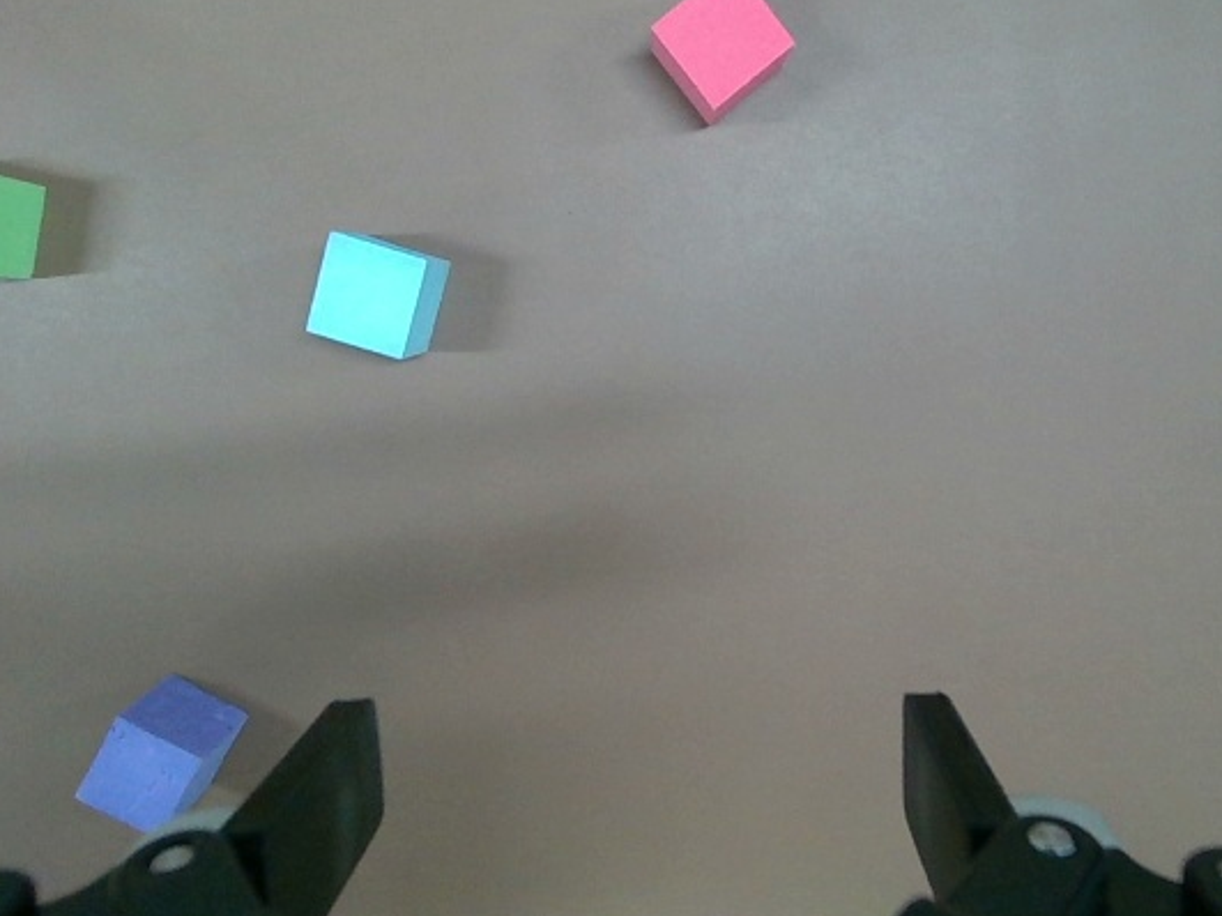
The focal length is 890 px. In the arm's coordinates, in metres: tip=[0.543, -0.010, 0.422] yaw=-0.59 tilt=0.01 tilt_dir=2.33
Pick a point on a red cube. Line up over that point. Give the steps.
Red cube: at (721, 40)
Spot straight below the gripper: (685, 400)
Error right in the picture ≈ 0.024 m
Error up in the picture ≈ 0.214 m
Picture right, in the arm's axes = (cos(yaw), sin(yaw)) = (cos(-0.59), sin(-0.59)) = (0.831, -0.556)
Picture up, in the arm's axes = (-sin(yaw), cos(yaw)) = (0.556, 0.831)
Move = error right * picture right + error up * picture up = 0.024 * (0.831, -0.556) + 0.214 * (0.556, 0.831) = (0.139, 0.164) m
Goal = tip + move = (0.543, -0.010) + (0.139, 0.164) = (0.682, 0.154) m
Length of the move = sqrt(0.139^2 + 0.164^2) = 0.215 m
Lined up before moving (within 0.02 m)? 0.215 >= 0.02, so no
